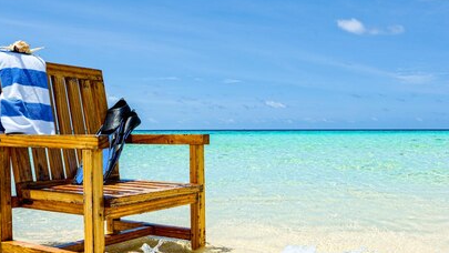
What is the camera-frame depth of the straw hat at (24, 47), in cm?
350.4
